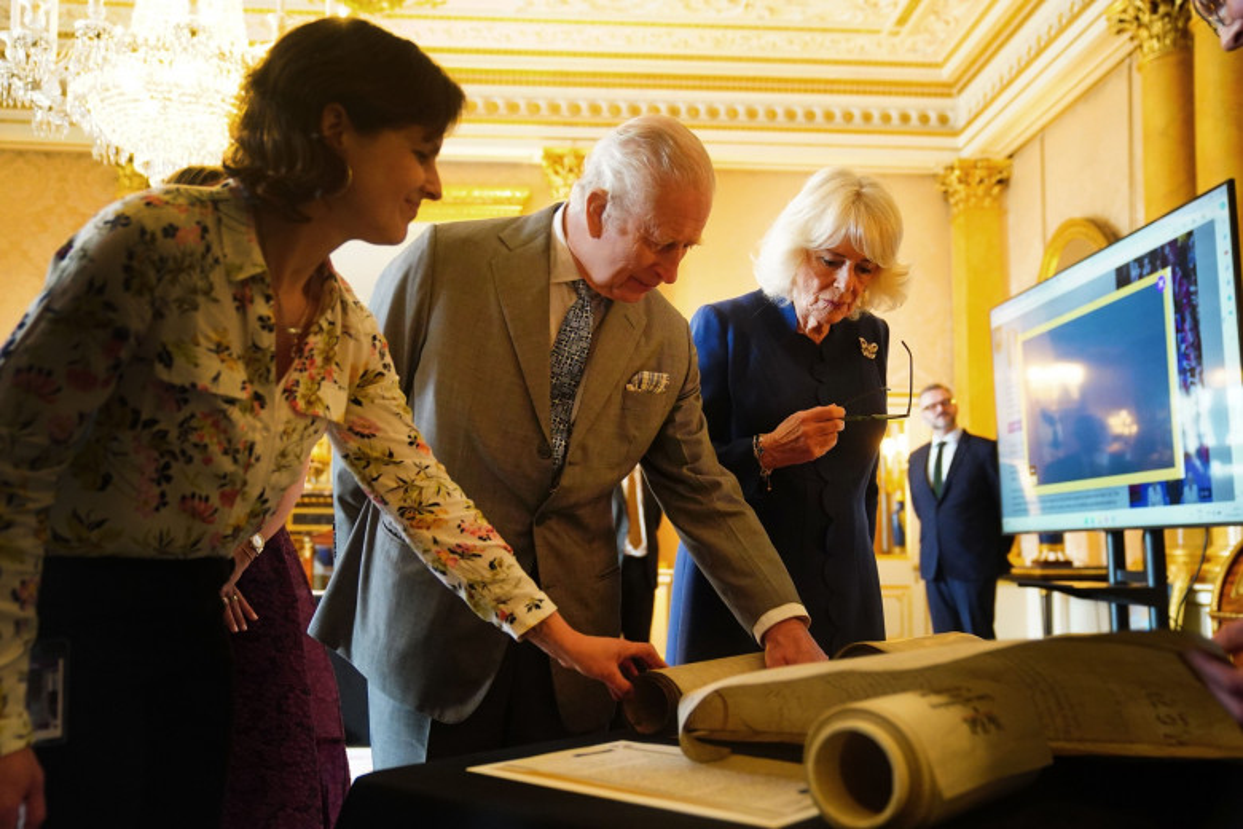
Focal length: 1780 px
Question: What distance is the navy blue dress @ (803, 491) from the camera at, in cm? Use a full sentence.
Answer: The navy blue dress @ (803, 491) has a depth from the camera of 342.0 cm.

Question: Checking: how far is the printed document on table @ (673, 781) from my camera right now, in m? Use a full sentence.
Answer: The printed document on table @ (673, 781) has a depth from the camera of 2.111 m.

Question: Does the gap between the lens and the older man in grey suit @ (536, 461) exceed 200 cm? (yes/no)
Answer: Yes

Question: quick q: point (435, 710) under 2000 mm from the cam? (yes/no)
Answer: No

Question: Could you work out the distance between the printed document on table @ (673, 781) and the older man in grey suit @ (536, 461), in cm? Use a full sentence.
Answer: The segment joining the printed document on table @ (673, 781) and the older man in grey suit @ (536, 461) has a length of 91.1 cm.

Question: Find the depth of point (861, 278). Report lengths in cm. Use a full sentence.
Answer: Relative to the camera, point (861, 278) sits at a depth of 350.3 cm.

